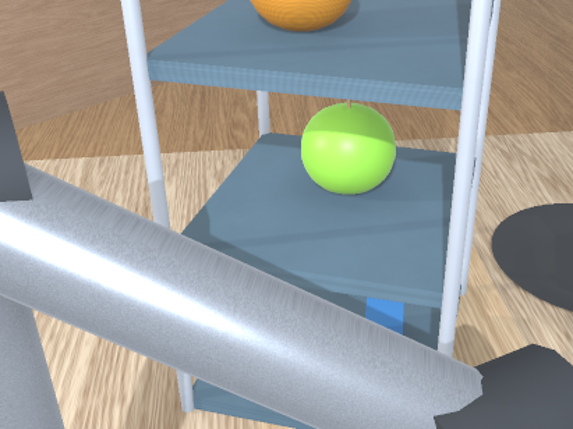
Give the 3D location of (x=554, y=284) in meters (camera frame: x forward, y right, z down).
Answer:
(0.781, 0.302, 0.080)

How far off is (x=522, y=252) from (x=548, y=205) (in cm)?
11.3

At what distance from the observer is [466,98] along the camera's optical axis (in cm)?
42.1

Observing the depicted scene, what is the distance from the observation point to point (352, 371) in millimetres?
260

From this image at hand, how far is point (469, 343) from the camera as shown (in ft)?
2.319

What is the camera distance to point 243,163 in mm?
691

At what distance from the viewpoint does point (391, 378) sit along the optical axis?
0.859 feet

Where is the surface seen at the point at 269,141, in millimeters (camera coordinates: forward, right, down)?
(733, -17, -75)

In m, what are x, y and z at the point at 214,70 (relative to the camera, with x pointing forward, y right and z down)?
(0.471, -0.047, -0.095)

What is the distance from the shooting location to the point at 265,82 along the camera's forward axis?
1.521ft

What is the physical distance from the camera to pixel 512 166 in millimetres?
1041

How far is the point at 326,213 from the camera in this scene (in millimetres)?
605

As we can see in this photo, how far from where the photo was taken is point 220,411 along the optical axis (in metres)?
0.641
